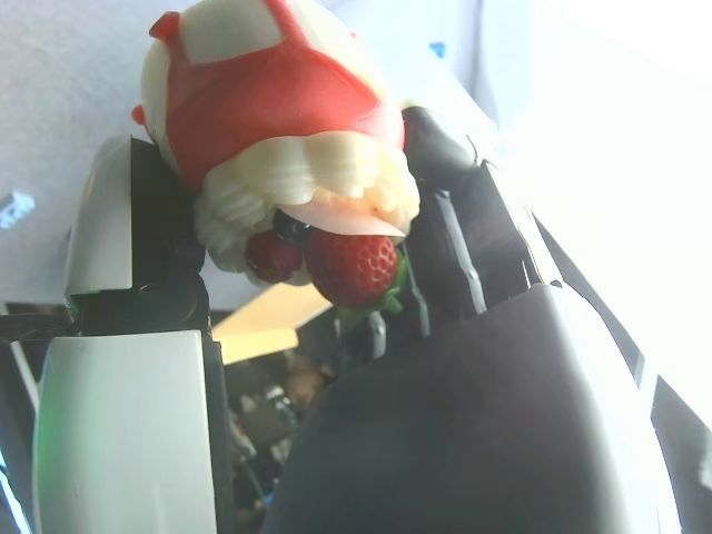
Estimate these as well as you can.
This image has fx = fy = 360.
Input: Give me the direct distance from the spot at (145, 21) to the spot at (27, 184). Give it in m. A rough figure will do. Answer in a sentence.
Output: Going straight from the spot at (145, 21) to the spot at (27, 184) covers 0.16 metres.
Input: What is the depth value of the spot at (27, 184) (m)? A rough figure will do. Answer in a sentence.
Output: Measured from the camera, the spot at (27, 184) is 0.28 metres away.
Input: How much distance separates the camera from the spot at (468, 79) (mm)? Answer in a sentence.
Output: In camera coordinates, the spot at (468, 79) has a depth of 506 millimetres.
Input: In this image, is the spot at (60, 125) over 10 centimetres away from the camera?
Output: Yes.
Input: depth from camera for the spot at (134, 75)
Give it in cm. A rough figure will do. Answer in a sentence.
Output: The spot at (134, 75) is at a depth of 26 centimetres.
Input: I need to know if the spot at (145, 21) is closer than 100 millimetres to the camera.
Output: No.
